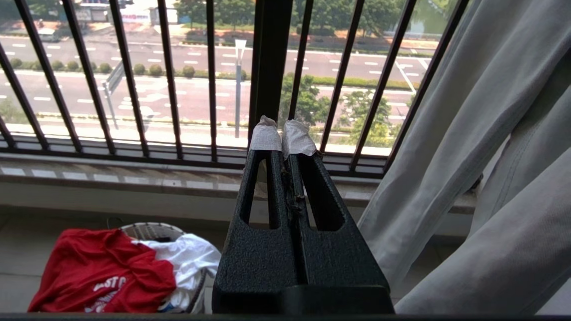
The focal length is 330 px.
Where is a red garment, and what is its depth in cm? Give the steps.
Location: (105, 276)
Opposite edges: (45, 270), (172, 271)
Size in pixels = √((172 − 45)² + (271 − 270)²) = 127 px
True size ≈ 33.3 cm
Distance = focal length × true size ÷ size in pixels = 330 × 33.3 ÷ 127 = 86.5 cm
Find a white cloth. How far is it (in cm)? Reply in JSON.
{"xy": [190, 252], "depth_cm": 90.8}
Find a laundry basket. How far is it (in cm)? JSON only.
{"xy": [141, 230], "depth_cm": 99.8}
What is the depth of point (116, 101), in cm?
111.6
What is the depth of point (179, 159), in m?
1.225
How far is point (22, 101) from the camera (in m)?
1.099
